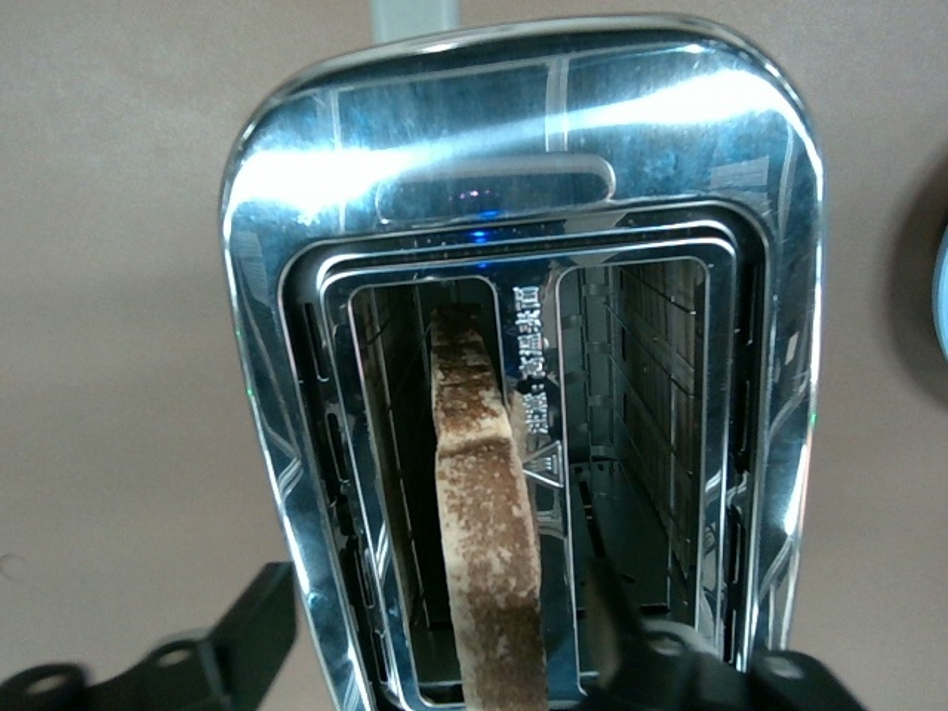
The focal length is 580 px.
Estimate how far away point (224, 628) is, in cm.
11.9
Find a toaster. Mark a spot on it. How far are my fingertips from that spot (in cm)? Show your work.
Where the fingertips would meet: at (442, 578), depth ~ 16.4 cm
Toaster: at (603, 181), depth ~ 13.1 cm
Ahead = object depth - fingertip depth = 13.1 - 16.4 = -3.3 cm
Right of the fingertips ~ 3.9 cm
Down from the fingertips ~ -10.4 cm
Distance = sqrt(ahead**2 + right**2 + down**2) = sqrt((-3.3)**2 + 3.9**2 + (-10.4)**2) = 11.6 cm
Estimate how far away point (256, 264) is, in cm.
14.2
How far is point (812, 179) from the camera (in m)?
0.132
